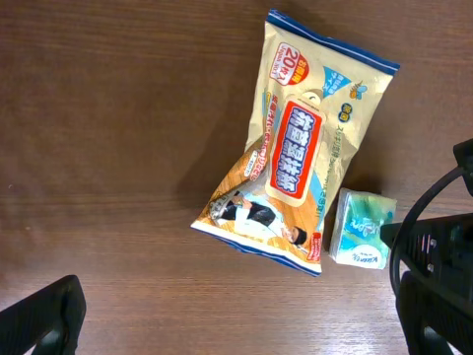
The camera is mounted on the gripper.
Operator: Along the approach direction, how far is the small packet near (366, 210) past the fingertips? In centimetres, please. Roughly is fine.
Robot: 20 cm
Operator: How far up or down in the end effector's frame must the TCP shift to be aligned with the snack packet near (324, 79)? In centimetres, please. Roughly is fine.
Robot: up by 2 cm
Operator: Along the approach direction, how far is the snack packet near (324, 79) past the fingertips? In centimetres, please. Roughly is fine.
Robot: 24 cm
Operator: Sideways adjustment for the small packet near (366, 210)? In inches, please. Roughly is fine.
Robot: right by 5 in
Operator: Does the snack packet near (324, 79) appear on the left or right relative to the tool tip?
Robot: right
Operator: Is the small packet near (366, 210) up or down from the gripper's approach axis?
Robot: down
